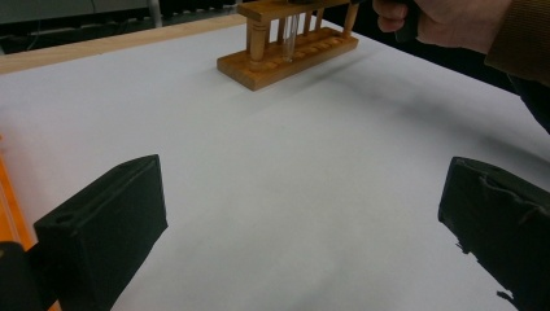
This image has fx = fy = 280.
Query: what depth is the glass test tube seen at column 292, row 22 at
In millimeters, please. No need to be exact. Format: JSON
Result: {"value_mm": 339}
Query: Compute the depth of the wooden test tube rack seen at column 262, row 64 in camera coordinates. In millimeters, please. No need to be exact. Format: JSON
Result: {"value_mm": 351}
